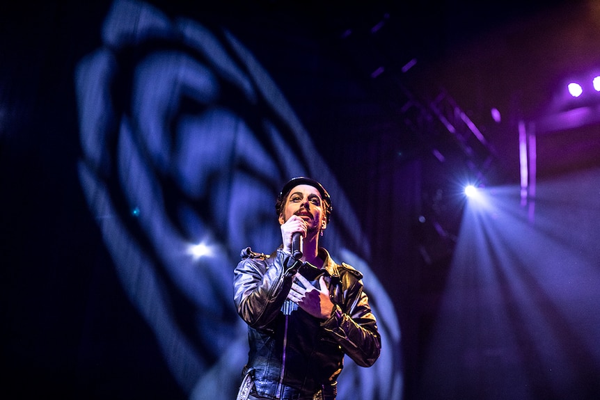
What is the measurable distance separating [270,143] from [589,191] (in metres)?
3.85

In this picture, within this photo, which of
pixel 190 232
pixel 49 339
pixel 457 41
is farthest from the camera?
pixel 457 41

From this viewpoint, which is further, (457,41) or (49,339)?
(457,41)

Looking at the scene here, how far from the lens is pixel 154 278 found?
4.02m

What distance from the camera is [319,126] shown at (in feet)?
17.5

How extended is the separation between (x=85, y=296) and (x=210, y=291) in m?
0.99

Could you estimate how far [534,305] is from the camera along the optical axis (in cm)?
550

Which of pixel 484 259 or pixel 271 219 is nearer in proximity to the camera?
pixel 271 219

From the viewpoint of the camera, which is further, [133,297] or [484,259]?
[484,259]

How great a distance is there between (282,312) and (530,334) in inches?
173

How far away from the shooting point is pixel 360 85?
19.1 feet

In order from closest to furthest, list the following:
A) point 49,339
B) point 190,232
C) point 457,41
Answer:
point 49,339 → point 190,232 → point 457,41

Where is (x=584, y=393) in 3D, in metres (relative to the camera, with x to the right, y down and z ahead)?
(2.82, 1.92, 4.82)

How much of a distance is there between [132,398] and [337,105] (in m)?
3.63

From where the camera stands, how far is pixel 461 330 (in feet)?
19.1

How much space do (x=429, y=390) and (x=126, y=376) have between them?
350 cm

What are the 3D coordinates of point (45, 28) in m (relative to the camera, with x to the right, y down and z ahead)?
(-2.10, -1.41, 4.02)

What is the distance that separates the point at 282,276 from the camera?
176 cm

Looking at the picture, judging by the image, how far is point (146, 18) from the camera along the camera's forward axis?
14.7 ft

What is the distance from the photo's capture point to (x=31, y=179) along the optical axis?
3771 mm

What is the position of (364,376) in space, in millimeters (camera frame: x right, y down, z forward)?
(677, 1852, 5121)

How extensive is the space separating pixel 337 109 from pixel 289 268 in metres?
4.06

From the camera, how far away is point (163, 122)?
4.36 m
